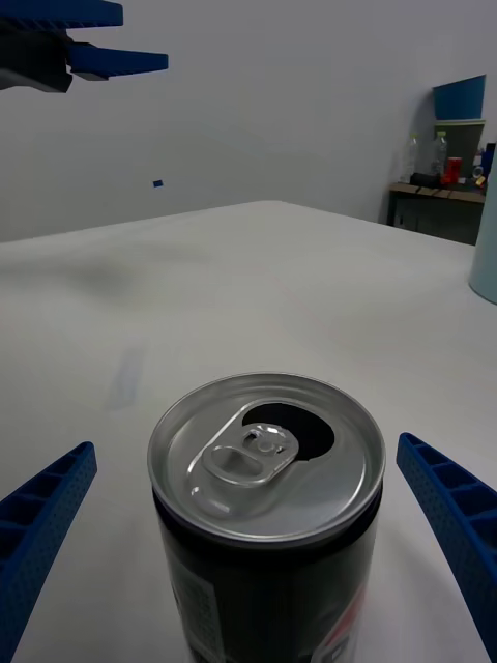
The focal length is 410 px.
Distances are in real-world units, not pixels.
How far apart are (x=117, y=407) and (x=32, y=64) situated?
1.038 feet

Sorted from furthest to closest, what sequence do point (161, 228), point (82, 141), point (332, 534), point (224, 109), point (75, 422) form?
point (224, 109), point (82, 141), point (161, 228), point (75, 422), point (332, 534)

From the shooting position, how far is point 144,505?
0.200m

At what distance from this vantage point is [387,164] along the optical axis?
1.732 metres

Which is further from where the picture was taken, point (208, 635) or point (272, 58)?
point (272, 58)

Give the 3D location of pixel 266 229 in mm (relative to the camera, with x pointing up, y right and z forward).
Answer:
(174, 37, 675)

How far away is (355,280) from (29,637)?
0.410m

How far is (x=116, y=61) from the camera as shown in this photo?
0.390 metres

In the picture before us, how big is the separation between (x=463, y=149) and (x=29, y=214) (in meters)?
1.684

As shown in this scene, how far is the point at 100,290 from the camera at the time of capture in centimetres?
46.5

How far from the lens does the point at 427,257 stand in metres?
0.517

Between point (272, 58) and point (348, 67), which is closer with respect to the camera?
point (272, 58)

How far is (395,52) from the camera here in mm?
1530

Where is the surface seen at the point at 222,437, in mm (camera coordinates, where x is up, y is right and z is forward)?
(-24, -5, 94)

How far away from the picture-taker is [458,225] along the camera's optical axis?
5.783 ft

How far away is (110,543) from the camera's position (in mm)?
182

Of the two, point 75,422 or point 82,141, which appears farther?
point 82,141

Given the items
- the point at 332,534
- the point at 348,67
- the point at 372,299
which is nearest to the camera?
the point at 332,534

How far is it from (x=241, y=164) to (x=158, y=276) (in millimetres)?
1024

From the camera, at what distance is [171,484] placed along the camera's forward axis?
8.2 centimetres

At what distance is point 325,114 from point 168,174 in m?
0.650

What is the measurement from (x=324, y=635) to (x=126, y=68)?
466 millimetres

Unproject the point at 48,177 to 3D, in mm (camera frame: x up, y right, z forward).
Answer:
(431, -538, 1105)
